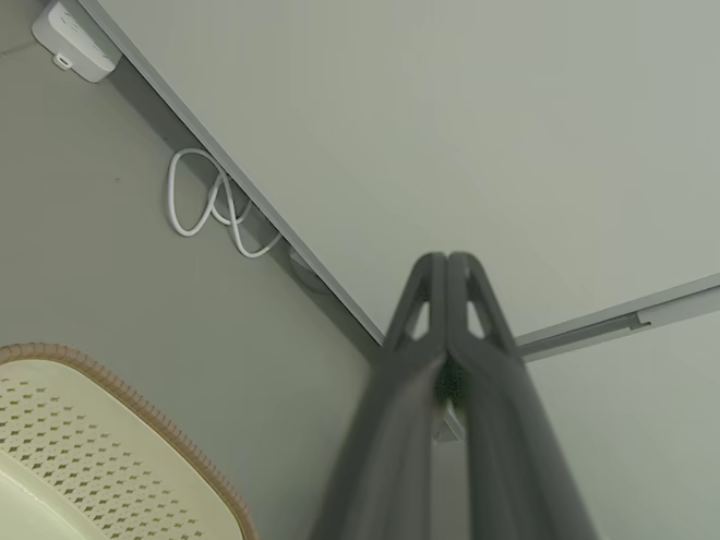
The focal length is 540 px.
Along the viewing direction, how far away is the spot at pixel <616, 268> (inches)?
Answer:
Approximately 30.6 in.
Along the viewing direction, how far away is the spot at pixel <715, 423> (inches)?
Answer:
Approximately 37.9 in.
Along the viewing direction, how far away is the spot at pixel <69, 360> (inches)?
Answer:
Approximately 17.3 in.
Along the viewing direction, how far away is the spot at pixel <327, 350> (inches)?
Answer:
Approximately 37.3 in.
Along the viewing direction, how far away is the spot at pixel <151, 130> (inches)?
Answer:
Approximately 31.5 in.
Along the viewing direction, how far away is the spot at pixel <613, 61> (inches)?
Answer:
Approximately 23.0 in.
